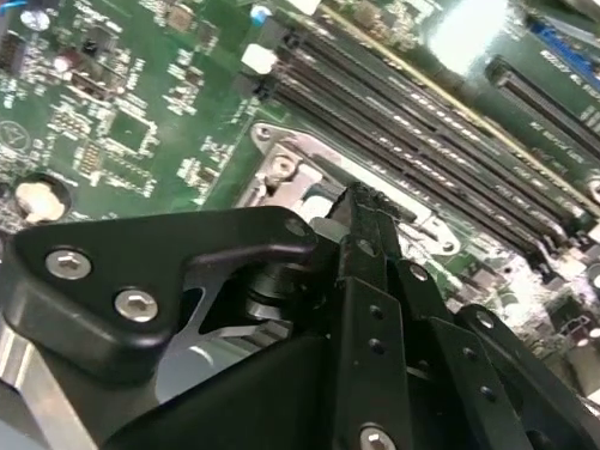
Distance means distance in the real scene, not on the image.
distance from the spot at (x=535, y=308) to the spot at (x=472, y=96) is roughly 0.113 m
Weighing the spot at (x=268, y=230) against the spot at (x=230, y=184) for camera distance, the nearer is the spot at (x=268, y=230).
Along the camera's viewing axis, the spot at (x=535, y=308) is 0.222 m out.
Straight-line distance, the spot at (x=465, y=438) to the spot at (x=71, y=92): 0.182 m.
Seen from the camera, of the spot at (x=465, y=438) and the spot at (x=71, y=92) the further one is the spot at (x=71, y=92).
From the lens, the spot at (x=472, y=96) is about 0.171 m away.
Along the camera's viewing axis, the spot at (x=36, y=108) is 0.192 m out.
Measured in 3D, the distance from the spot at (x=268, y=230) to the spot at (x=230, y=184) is 0.100 m.
